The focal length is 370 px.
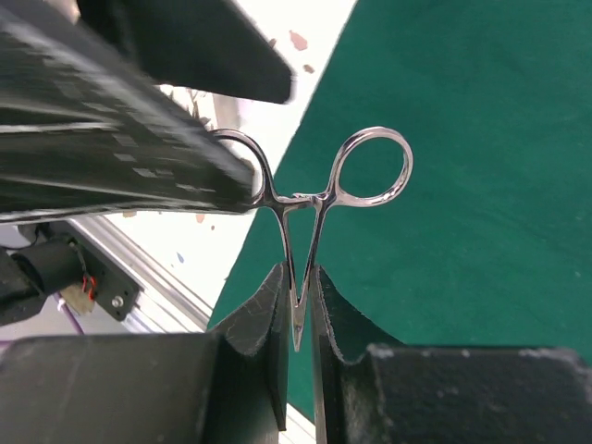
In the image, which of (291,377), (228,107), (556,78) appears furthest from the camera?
(291,377)

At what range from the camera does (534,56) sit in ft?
0.744

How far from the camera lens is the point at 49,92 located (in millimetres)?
71

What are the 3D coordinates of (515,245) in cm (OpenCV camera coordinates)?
(15.6, 1.3, 26.5)

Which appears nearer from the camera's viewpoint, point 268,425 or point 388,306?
point 268,425

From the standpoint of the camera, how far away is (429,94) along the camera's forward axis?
0.256m

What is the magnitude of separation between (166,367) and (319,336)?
51mm

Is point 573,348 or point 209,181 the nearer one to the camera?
point 209,181

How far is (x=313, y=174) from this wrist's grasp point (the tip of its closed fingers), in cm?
17.3

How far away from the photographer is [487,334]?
0.966 ft

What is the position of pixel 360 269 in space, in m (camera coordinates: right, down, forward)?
(0.050, 0.037, 0.321)

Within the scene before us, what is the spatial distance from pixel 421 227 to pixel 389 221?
0.98 inches

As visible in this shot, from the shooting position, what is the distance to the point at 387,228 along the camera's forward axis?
0.299 metres

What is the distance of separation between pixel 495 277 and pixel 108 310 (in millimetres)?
452

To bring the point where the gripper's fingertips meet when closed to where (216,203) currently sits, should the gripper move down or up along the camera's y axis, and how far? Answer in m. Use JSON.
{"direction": "up", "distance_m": 0.024}

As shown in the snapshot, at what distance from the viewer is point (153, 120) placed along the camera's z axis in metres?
0.075

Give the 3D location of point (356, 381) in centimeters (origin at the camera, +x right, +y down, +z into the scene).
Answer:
(0.5, 1.6, 3.7)

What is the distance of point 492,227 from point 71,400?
286 millimetres

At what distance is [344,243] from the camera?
1.045ft

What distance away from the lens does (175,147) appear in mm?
80

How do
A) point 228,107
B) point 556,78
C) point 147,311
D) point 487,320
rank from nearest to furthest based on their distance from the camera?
1. point 556,78
2. point 487,320
3. point 228,107
4. point 147,311

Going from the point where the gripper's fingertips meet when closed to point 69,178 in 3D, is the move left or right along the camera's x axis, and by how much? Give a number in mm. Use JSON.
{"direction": "left", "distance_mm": 55}

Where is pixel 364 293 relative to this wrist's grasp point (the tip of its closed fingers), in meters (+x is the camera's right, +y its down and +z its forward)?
(0.056, 0.041, 0.177)

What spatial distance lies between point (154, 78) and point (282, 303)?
3.80 inches

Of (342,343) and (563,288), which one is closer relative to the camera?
(342,343)

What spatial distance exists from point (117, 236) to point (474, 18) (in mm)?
416

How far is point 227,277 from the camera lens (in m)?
0.386
